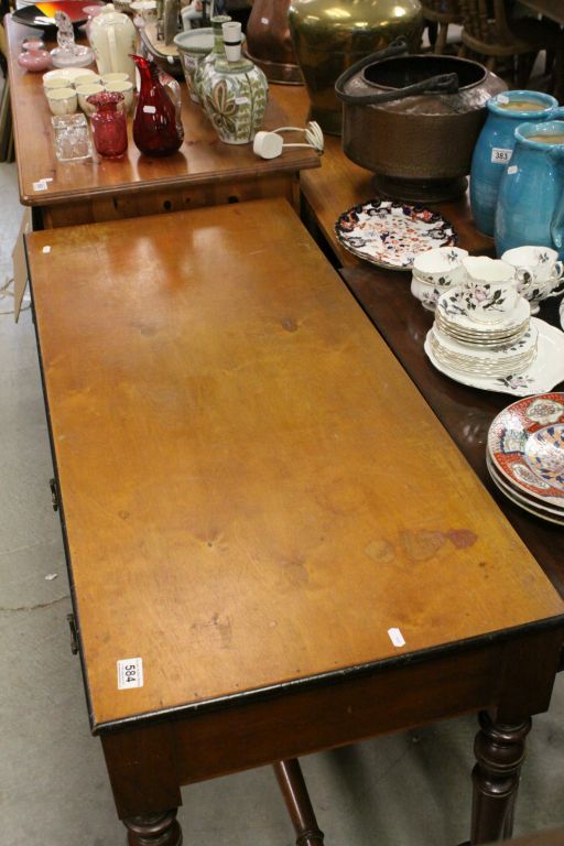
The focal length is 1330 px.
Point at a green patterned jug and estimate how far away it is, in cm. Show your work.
Location: (235, 91)
Endpoints: (230, 22), (237, 143)
Apparent size = √((237 - 230)² + (143 - 22)²) = 121 px
Physical size ≈ 23.8 cm
Depth = focal length · physical size / apparent size = 1330 · 23.8 / 121 = 261.6 cm
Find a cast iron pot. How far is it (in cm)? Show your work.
Location: (414, 120)
Endpoints: (390, 47), (441, 197)
Apparent size = √((441 - 390)² + (197 - 47)²) = 158 px
Physical size ≈ 29.6 cm
Depth = focal length · physical size / apparent size = 1330 · 29.6 / 158 = 249.2 cm
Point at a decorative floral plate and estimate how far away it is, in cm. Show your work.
Location: (392, 232)
Endpoints: (335, 230), (456, 234)
Apparent size = √((456 - 335)² + (234 - 230)²) = 121 px
Physical size ≈ 22.5 cm
Depth = focal length · physical size / apparent size = 1330 · 22.5 / 121 = 247.3 cm
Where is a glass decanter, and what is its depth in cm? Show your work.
Location: (156, 111)
Endpoints: (151, 60), (161, 154)
Apparent size = √((161 - 151)² + (154 - 60)²) = 95 px
Physical size ≈ 18.6 cm
Depth = focal length · physical size / apparent size = 1330 · 18.6 / 95 = 260.4 cm
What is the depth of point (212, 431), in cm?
201.5
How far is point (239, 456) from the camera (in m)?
1.974
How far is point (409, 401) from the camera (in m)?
2.068
